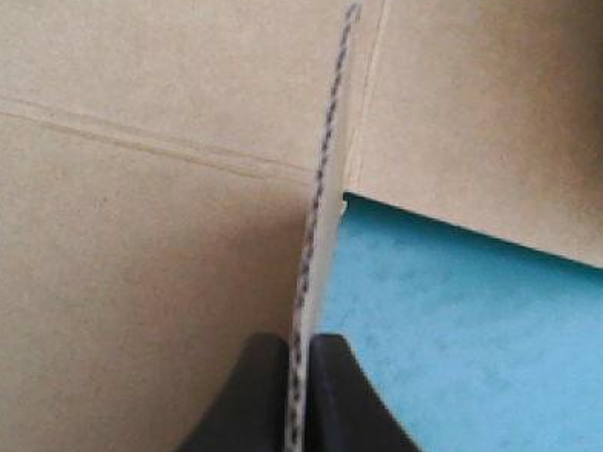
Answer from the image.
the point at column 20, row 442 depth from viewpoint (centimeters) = 19
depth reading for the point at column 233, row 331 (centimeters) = 20
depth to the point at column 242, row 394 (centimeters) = 10
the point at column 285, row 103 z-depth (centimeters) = 22
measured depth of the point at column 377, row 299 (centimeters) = 21
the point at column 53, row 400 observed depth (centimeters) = 20
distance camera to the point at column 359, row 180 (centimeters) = 21
